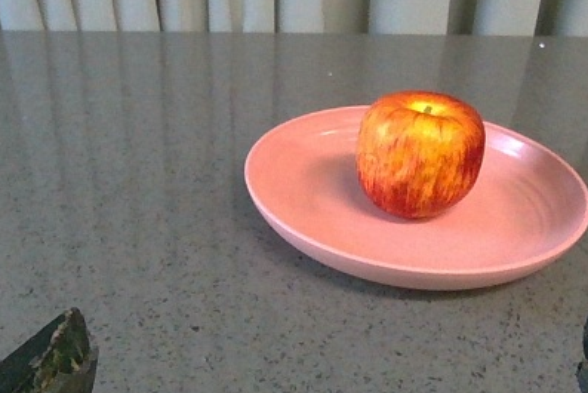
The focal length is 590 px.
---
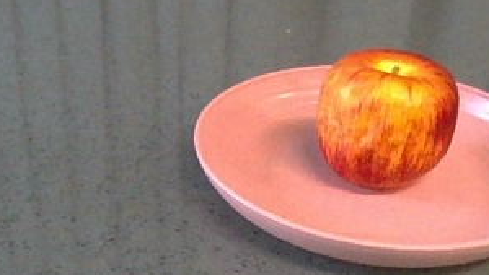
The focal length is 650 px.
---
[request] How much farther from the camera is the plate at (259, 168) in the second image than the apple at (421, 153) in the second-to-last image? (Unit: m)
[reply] 0.055 metres.
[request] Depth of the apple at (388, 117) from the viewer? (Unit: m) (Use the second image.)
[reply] 0.301 metres.
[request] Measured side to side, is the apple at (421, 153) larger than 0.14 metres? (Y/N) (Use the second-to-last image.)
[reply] N.
